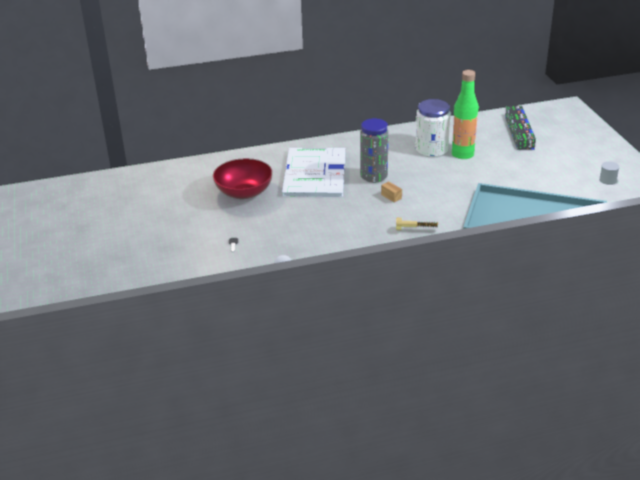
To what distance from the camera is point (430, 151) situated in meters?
2.40

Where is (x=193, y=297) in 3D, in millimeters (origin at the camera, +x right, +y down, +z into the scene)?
(-203, 92, 1482)

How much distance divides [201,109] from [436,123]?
2376 mm

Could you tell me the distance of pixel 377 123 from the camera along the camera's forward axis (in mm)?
2262

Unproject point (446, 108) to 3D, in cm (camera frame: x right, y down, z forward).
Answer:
(32.3, -33.6, 236.0)

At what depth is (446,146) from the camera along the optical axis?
7.913 ft

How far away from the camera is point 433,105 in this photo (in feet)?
7.79

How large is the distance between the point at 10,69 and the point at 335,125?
1878 millimetres

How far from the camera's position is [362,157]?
7.517ft

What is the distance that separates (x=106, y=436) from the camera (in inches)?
63.03

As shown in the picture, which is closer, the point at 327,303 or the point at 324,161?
the point at 327,303

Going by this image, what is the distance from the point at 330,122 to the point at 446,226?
2308mm

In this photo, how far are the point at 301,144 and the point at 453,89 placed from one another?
232.1 centimetres

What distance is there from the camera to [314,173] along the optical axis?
2.34 metres

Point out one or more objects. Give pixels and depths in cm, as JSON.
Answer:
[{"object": "jar", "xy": [374, 150], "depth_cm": 226.0}, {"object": "cylinder", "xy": [609, 173], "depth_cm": 226.6}]

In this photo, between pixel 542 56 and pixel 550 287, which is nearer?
pixel 550 287

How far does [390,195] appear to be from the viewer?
2.25 m

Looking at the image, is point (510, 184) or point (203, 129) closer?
point (510, 184)
